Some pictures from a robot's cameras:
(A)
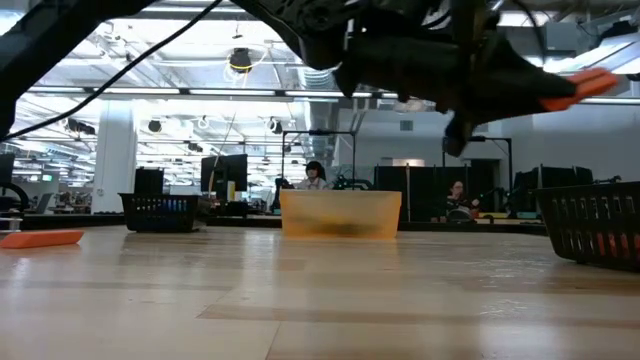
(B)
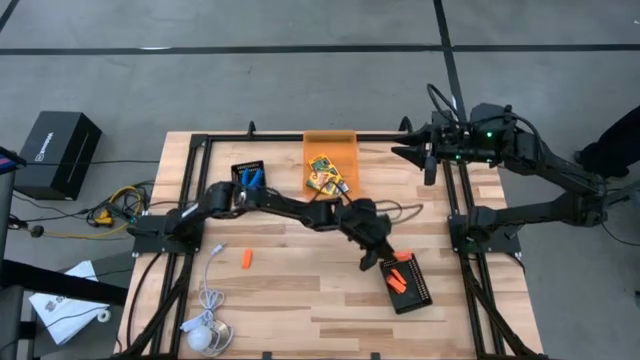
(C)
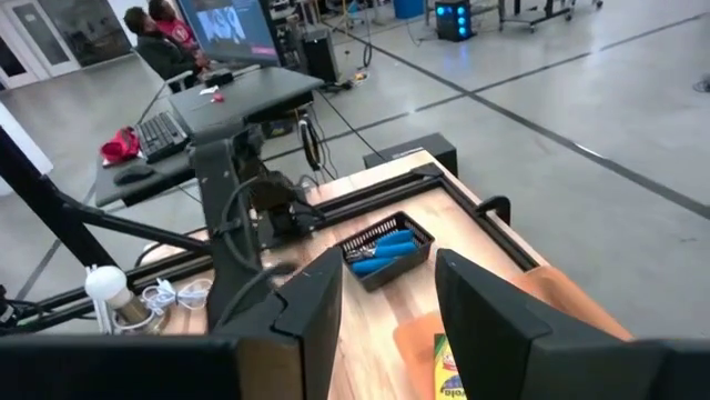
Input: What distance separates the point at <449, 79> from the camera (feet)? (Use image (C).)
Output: Approximately 12.5 ft.
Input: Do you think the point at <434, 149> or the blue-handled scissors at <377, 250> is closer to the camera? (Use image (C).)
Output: The blue-handled scissors at <377, 250>.
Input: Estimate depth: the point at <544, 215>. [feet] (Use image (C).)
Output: Approximately 6.4 ft.
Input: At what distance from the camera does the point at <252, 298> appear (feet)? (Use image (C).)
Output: Approximately 1.1 ft.
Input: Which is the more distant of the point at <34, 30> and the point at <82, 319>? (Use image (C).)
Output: The point at <34, 30>.
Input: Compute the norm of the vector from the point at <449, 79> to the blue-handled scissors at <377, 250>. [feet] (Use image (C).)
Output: Approximately 11.8 ft.
